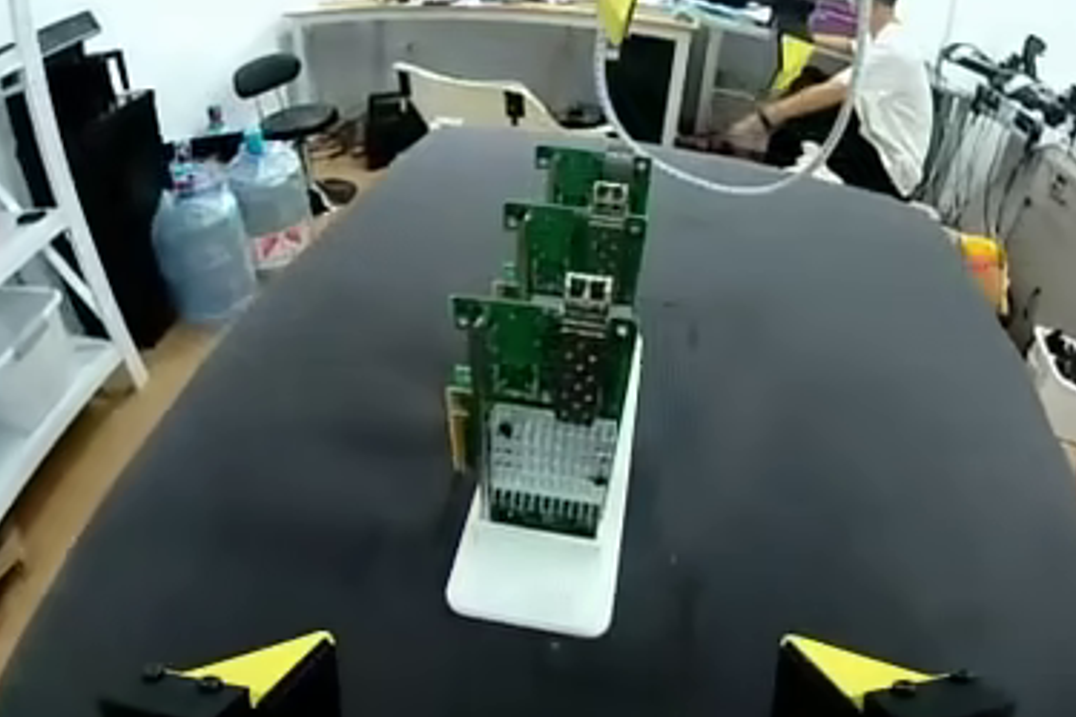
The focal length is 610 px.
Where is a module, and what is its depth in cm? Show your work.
Position in the image: (535, 397)
Endpoints: (463, 331), (635, 345)
Span in the image = sqrt((635 - 463)**2 + (345 - 331)**2) = 173 px
Physical span ~ 5.8 cm
Distance from the camera = focal length * physical span / span in the image = 610 * 5.8 / 173 = 20.5 cm
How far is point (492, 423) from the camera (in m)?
0.230
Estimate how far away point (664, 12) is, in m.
2.002
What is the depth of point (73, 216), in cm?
102.4
